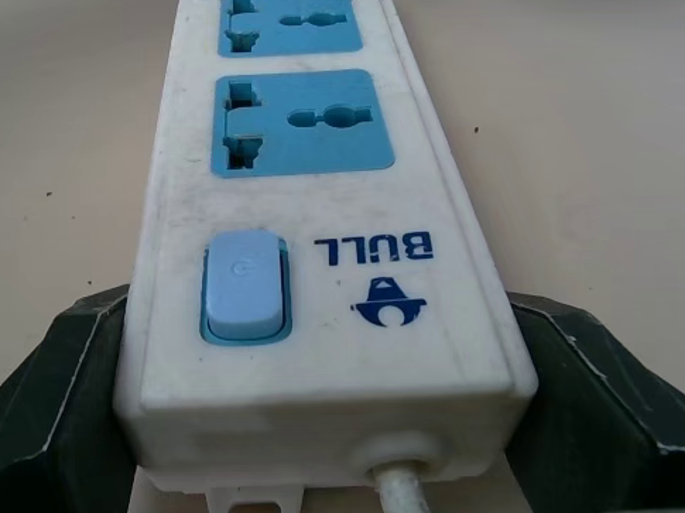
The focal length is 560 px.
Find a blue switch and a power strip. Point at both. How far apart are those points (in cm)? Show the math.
Blue switch: pixel (242, 291), depth ≈ 7.5 cm
Power strip: pixel (324, 338), depth ≈ 7.3 cm
Offset in the image plane ≈ 1.2 cm
Depth offset = 7.5 - 7.3 = 0.2 cm
Straight-line distance = sqrt(offset in the image plane^2 + depth offset^2) = sqrt(1.2^2 + 0.2^2) = 1.2 cm
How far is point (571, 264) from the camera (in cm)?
12.5
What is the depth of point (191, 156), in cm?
10.1
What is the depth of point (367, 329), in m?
0.07
